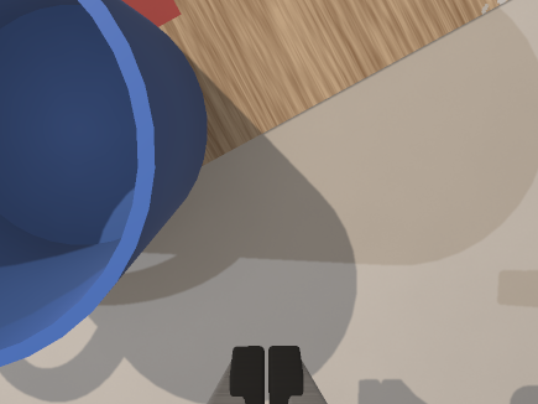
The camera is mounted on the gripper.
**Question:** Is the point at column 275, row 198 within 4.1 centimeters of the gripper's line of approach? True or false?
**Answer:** true

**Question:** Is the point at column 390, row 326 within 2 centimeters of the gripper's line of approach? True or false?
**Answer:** false

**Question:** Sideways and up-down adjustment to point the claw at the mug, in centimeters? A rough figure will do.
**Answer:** left 8 centimeters and up 5 centimeters

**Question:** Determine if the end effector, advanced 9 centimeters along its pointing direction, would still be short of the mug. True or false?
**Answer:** false

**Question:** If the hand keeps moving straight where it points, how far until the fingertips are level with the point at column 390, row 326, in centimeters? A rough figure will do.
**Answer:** 6 centimeters

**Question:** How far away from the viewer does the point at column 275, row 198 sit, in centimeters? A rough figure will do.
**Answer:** 17 centimeters

